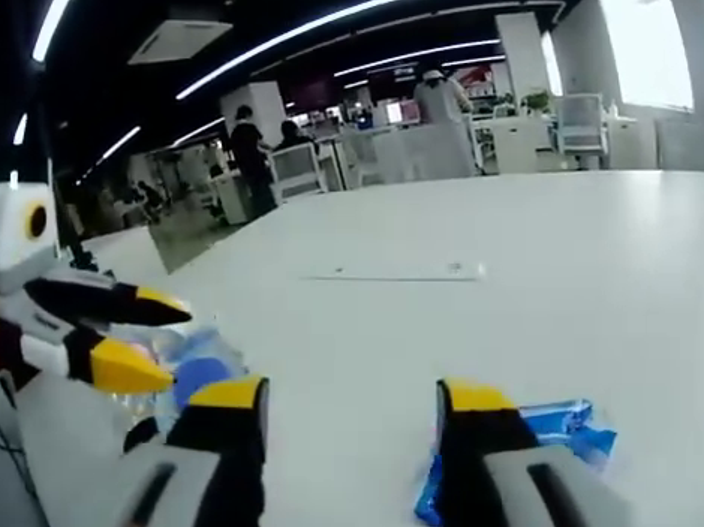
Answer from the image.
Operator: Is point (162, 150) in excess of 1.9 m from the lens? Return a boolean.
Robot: true
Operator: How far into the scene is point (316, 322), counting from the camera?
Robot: 0.42 m
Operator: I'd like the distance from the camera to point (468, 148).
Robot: 1.37 m
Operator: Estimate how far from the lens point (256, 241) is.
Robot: 0.83 m
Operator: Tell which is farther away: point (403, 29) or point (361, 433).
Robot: point (403, 29)
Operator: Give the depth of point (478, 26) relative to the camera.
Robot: 3.93 m
